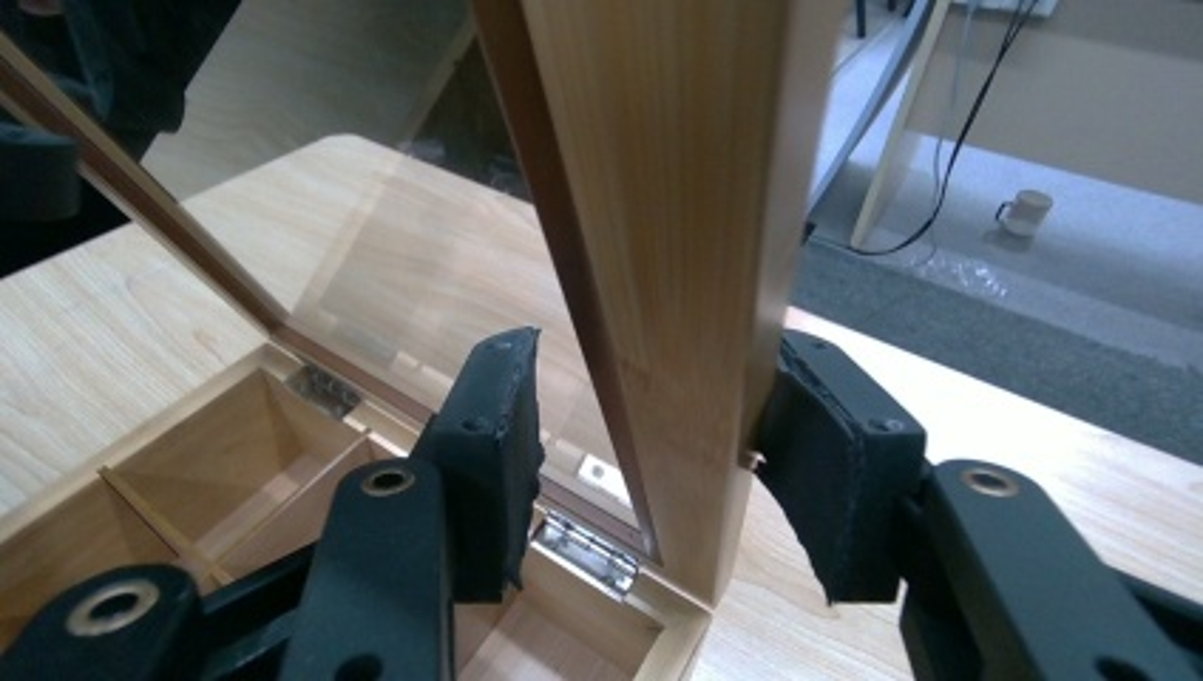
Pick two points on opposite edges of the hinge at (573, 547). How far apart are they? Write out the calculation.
Physical size ≈ 3.7 cm
Opposite edges: (542, 528), (631, 583)
Apparent size = √((631 - 542)² + (583 - 528)²) = 105 px
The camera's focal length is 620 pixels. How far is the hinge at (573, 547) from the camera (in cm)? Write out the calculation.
Distance from the camera = focal length · physical size / apparent size = 620 · 3.7 / 105 = 21.8 cm
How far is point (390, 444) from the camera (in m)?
0.245
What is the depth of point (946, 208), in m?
1.777
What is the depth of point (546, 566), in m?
0.221
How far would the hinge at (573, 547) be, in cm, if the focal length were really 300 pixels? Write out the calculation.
Distance from the camera = focal length · physical size / apparent size = 300 · 3.7 / 105 = 10.6 cm
